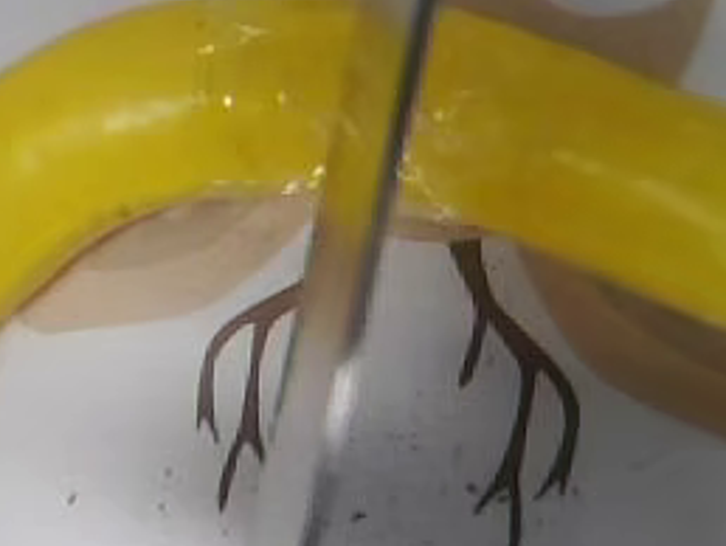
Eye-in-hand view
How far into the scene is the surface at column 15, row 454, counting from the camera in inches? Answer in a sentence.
The depth of the surface at column 15, row 454 is 10.0 inches.
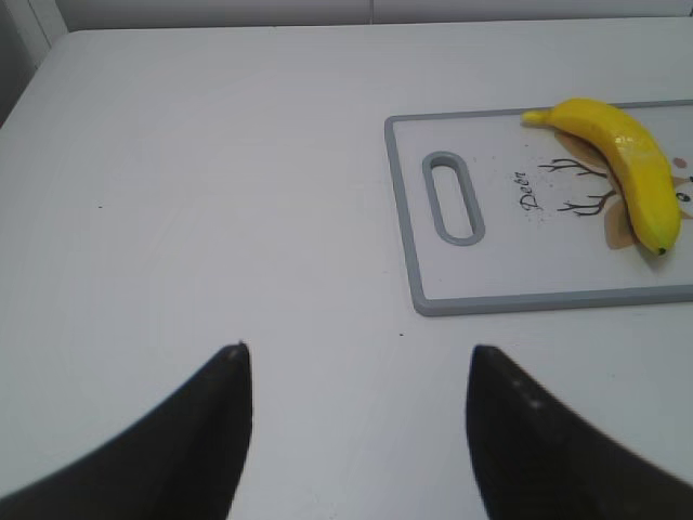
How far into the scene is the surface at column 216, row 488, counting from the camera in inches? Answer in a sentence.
The depth of the surface at column 216, row 488 is 3.8 inches.
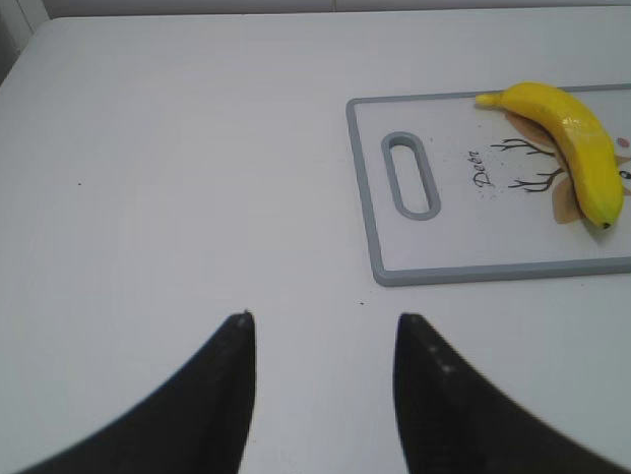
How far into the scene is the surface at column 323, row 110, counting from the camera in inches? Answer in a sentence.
The depth of the surface at column 323, row 110 is 20.6 inches.
